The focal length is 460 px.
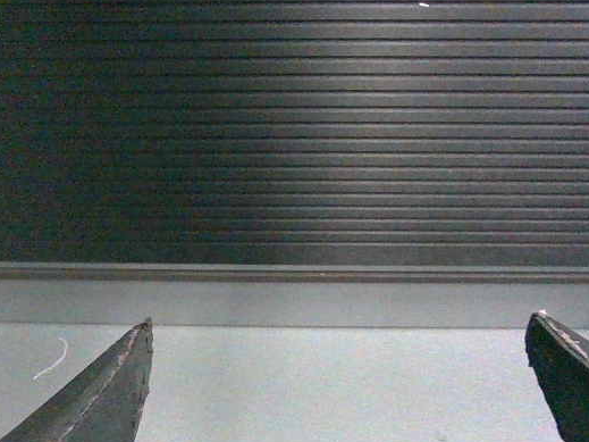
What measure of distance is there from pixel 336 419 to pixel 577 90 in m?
0.61

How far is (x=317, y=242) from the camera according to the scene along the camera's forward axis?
761 mm

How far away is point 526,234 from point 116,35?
681mm

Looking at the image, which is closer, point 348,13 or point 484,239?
point 348,13

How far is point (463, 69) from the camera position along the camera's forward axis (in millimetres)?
621

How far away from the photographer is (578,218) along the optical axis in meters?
0.72

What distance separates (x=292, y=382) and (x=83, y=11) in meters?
0.66

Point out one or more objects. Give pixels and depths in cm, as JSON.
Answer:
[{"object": "checkout", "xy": [284, 108], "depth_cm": 65.9}]

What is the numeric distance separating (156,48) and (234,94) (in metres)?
0.12

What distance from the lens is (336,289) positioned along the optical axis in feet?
2.83

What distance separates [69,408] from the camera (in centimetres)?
7.4

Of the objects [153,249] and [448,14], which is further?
[153,249]

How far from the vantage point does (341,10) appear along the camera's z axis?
0.59 m

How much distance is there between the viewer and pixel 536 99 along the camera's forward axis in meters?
0.64

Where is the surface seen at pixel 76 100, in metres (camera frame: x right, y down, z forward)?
(-0.311, -0.173, 0.655)

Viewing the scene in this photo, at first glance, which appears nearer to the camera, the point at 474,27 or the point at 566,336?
the point at 566,336

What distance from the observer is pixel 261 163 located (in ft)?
2.28

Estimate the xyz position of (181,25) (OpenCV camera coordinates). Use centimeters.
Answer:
(-14.9, -25.8, 60.5)
